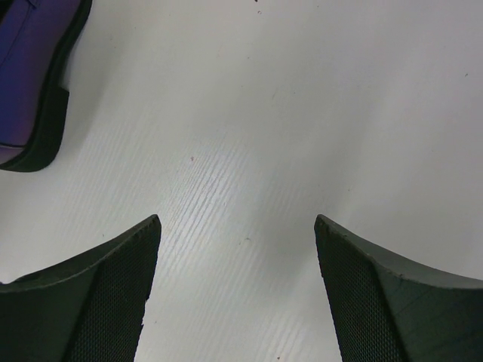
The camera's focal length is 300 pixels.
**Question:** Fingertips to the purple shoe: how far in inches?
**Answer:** 9.1 inches

